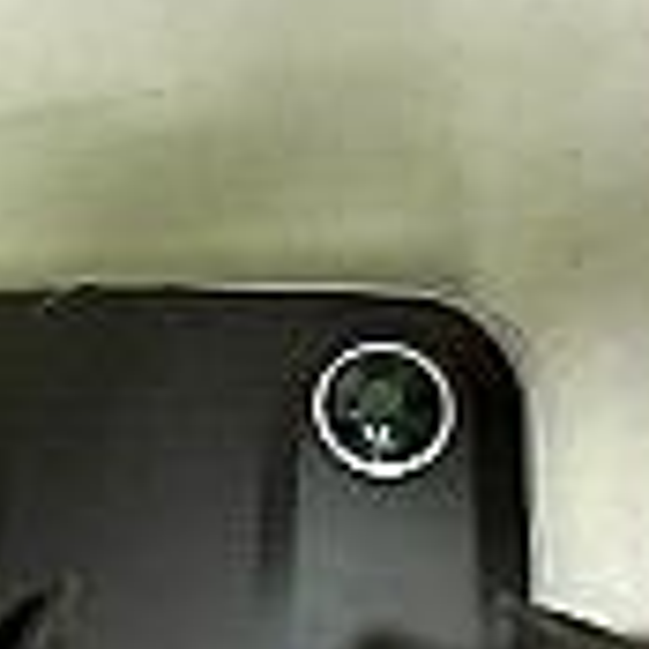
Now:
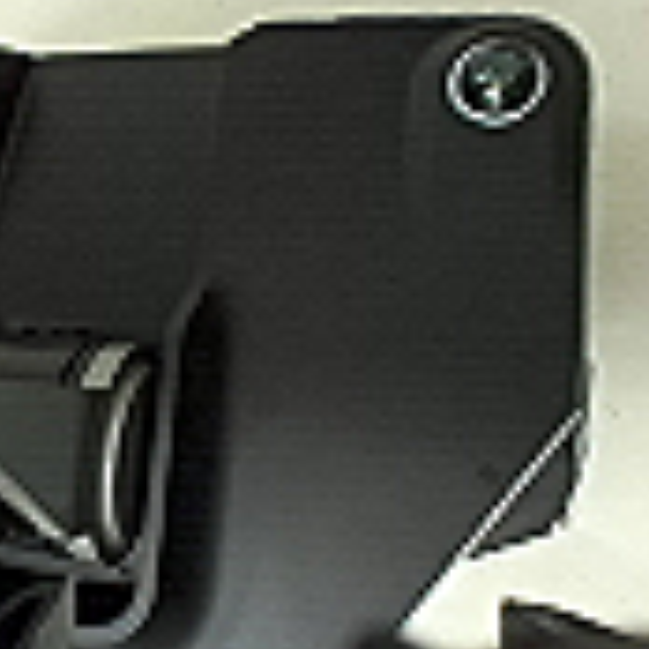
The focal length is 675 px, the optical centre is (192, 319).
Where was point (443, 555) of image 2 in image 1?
out of view
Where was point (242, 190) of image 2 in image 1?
[42, 552]
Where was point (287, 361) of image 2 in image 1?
out of view
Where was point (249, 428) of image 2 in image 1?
out of view
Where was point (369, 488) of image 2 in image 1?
out of view
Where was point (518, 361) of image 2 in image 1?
out of view
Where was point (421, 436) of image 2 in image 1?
out of view
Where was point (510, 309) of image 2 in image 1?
out of view
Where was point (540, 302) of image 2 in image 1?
out of view
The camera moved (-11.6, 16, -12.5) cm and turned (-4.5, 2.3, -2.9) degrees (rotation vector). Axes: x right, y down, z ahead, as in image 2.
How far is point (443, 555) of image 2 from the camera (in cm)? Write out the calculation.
Same point in image 1: out of view, so can't triangulate
Depth by eye ≈ 36.9 cm
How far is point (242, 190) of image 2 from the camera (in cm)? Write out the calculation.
Same point in image 1: (42, 552)
Lens distortion: small
Without the rotation = (42, 552) rotated by (4.5, -2.3, 2.9) degrees = (7, 488)
Parallax in y = 488 - 190 = 298 px
Pixels from centre = 488 - 319 = 169 px
Depth = (focal length · move down - pixels from centre · move ahead) / parallax = (675 · 16 - 169 · (-12.5)) / 298 = (10800 - (-2112.5)) / 298 = 12912.5 / 298 = 43.3 cm
